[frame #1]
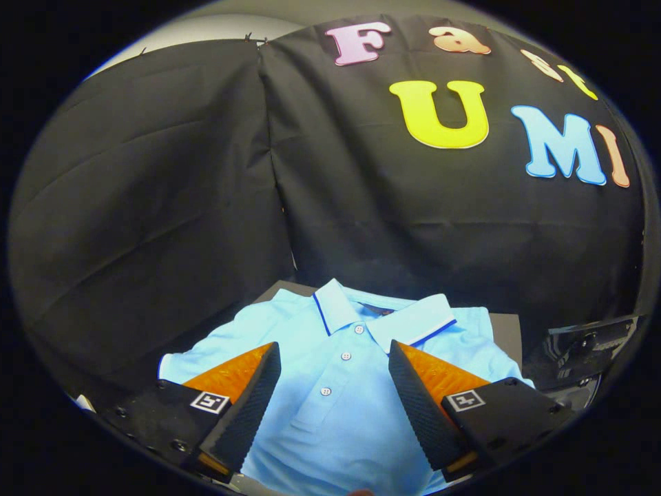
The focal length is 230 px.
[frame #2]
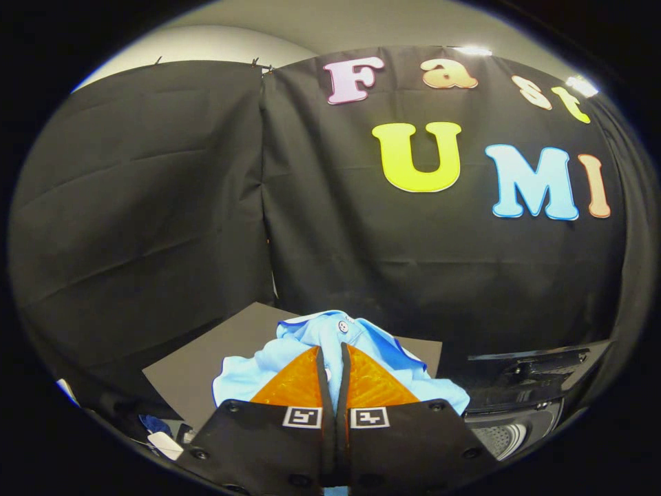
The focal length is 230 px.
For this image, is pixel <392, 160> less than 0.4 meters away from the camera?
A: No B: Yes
A
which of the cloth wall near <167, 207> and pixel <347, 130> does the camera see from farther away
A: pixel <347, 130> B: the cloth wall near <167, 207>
A
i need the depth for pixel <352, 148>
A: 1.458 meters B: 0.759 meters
B
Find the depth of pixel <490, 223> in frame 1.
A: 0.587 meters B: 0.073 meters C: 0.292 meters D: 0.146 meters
A
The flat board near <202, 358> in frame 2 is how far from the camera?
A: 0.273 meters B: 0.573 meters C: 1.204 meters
A
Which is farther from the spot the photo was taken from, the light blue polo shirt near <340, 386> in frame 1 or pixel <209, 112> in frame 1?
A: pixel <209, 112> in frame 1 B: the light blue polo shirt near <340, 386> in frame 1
A
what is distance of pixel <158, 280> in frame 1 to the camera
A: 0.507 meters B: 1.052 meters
A
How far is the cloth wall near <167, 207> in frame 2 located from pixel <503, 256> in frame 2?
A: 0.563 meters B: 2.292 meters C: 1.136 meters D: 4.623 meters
C
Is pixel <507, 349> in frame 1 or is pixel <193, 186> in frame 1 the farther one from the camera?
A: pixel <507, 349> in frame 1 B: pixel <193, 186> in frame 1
B
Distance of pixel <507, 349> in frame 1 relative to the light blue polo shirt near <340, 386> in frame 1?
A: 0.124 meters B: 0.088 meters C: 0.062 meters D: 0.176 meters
D
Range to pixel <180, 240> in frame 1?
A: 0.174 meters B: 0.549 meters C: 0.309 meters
B
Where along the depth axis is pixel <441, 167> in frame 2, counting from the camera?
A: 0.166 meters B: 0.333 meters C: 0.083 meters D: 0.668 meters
D
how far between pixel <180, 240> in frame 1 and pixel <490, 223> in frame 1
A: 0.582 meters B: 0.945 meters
B
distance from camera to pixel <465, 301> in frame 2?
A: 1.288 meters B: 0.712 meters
B
